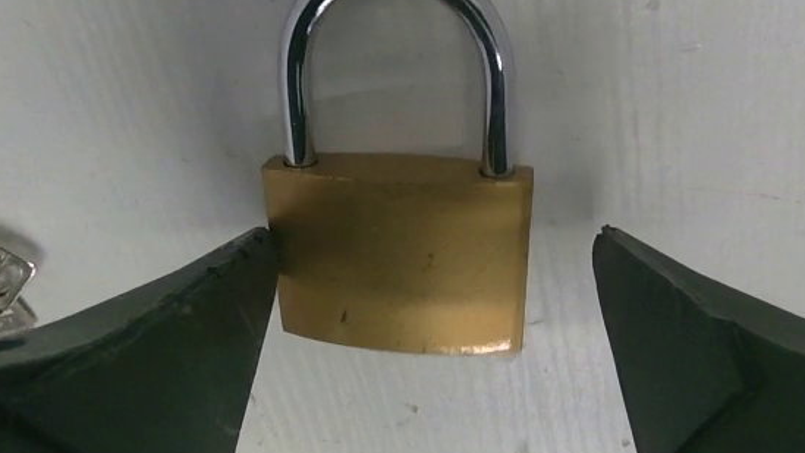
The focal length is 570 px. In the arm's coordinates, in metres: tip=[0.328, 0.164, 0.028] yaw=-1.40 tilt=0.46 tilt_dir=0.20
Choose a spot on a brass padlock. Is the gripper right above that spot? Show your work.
Brass padlock: at (405, 247)
Where the gripper would land: (436, 241)
Offset right in the picture ~ -0.008 m
Offset up in the picture ~ 0.001 m
Picture right, in the arm's axes = (cos(yaw), sin(yaw)) = (cos(-1.40), sin(-1.40)) = (0.170, -0.985)
Picture up, in the arm's axes = (-sin(yaw), cos(yaw)) = (0.985, 0.170)
Move = offset right * picture right + offset up * picture up = -0.008 * (0.170, -0.985) + 0.001 * (0.985, 0.170) = (0.000, 0.008) m
New position = tip + move = (0.328, 0.164) + (0.000, 0.008) = (0.328, 0.172) m
Distance to move = sqrt(0.000**2 + 0.008**2) = 0.008 m
Lined up (within 0.02 m)? 0.008 < 0.02, so yes
